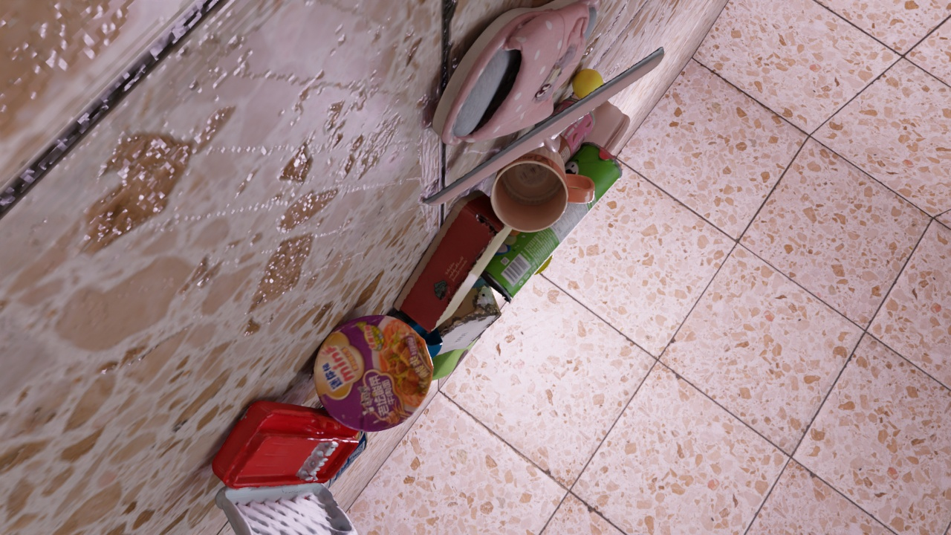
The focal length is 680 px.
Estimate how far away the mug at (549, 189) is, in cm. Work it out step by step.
Opposite edges: (506, 225), (587, 176)
Physical size parallel to the image plane ≈ 10.9 cm
Apparent size = √((587 - 506)² + (225 - 176)²) = 95 px
Depth = focal length × physical size / apparent size = 680 × 10.9 / 95 = 78.0 cm
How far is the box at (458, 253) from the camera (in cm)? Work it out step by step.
Opposite edges: (489, 199), (409, 318)
Physical size parallel to the image plane ≈ 17.3 cm
Apparent size = √((489 - 409)² + (318 - 199)²) = 143 px
Depth = focal length × physical size / apparent size = 680 × 17.3 / 143 = 82.3 cm
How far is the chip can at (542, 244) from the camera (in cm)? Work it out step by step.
Opposite edges: (606, 154), (493, 287)
Physical size parallel to the image plane ≈ 23.2 cm
Apparent size = √((606 - 493)² + (287 - 154)²) = 175 px
Depth = focal length × physical size / apparent size = 680 × 23.2 / 175 = 90.1 cm
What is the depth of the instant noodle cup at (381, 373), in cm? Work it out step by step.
Opposite edges: (313, 373), (433, 373)
Physical size parallel to the image plane ≈ 12.1 cm
Apparent size = 433 - 313 = 120 px
Depth = focal length × physical size / apparent size = 680 × 12.1 / 120 = 68.6 cm
